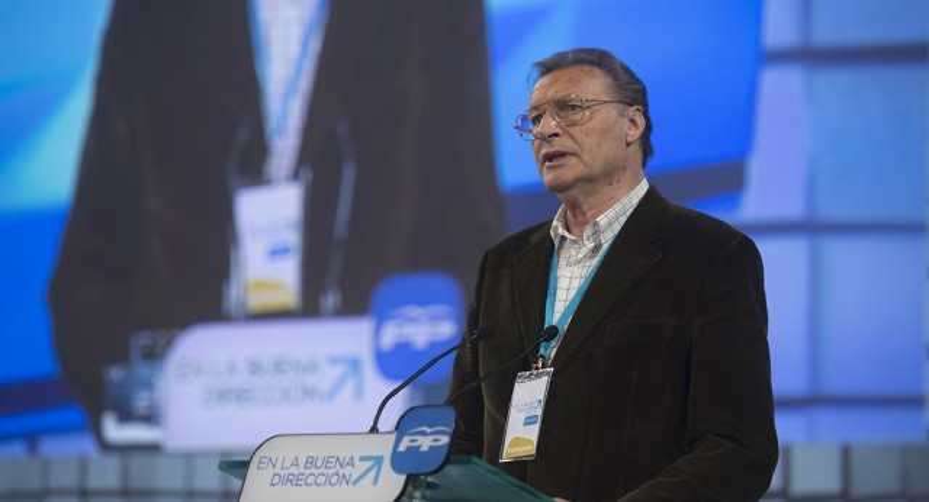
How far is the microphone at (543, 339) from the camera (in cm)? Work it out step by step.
Opposite edges: (438, 404), (559, 332)
Physical size parallel to the image plane ≈ 20.5 cm
Size in pixels = √((559 - 438)² + (404 - 332)²) = 141 px
Focal length ≈ 4900 px
Distance from the camera = focal length × physical size / size in pixels = 4900 × 20.5 / 141 = 712.4 cm
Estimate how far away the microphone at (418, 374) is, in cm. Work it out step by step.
Opposite edges: (367, 431), (490, 327)
Physical size parallel to the image plane ≈ 23.6 cm
Size in pixels = √((490 - 367)² + (431 - 327)²) = 161 px
Distance from the camera = focal length × physical size / size in pixels = 4900 × 23.6 / 161 = 718.3 cm
